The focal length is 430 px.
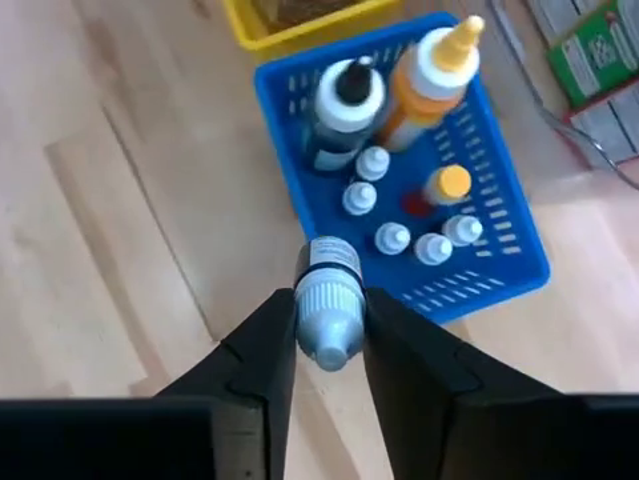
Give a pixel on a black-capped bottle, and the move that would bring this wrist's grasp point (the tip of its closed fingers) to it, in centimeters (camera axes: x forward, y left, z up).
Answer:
[341,99], offset (6.8, -0.4, 7.6)

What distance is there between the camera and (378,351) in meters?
0.089

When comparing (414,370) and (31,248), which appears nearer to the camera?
(414,370)

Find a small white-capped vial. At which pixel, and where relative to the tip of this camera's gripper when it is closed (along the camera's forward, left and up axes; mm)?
(329,316), offset (-18, 2, 2)

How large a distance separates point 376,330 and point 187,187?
20.6cm

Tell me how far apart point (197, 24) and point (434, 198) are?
0.613ft

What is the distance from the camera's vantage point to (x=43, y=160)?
0.840ft

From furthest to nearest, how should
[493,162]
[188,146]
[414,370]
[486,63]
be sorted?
[486,63], [188,146], [493,162], [414,370]

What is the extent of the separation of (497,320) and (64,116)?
301 mm

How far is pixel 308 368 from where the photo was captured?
0.871 ft

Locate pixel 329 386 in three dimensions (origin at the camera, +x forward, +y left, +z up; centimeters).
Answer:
(26.6, -0.6, -8.9)

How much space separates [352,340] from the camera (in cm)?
9.1

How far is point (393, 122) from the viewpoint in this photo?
0.229 m

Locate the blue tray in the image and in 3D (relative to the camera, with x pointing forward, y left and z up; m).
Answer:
(498, 272), at (0.247, -0.100, -0.018)

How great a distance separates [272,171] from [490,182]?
0.128 metres

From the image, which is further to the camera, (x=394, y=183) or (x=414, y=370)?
(x=394, y=183)

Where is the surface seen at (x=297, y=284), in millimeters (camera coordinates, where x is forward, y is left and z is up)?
(104, 5, -11)

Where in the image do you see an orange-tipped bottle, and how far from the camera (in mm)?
(429, 78), 186 mm

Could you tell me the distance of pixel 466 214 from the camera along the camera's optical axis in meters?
0.271

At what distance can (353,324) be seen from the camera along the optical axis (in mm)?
92

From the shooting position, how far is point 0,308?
247mm
